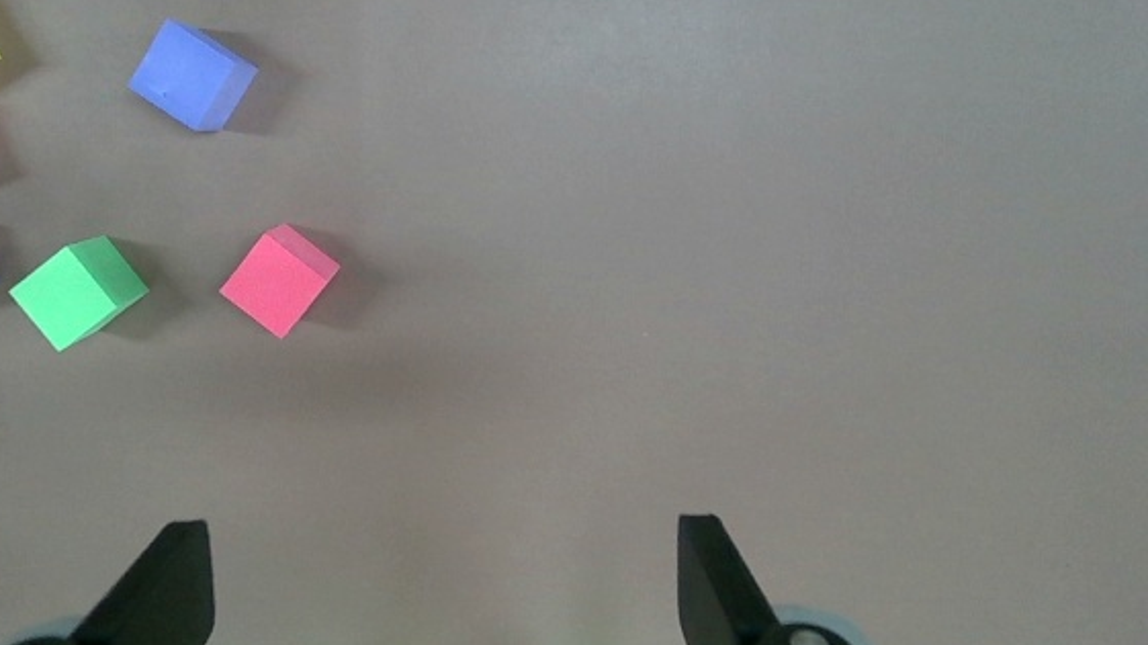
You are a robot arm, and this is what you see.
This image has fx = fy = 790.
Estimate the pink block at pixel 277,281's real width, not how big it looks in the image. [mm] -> 59 mm
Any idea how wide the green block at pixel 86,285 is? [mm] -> 80 mm
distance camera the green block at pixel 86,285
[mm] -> 604 mm
